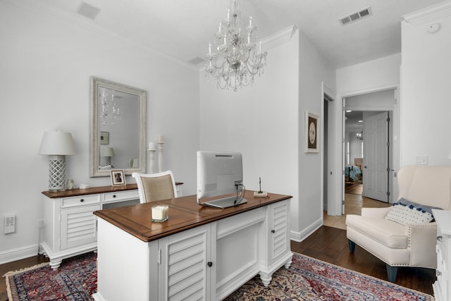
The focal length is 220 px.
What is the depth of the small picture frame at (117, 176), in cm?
313.1
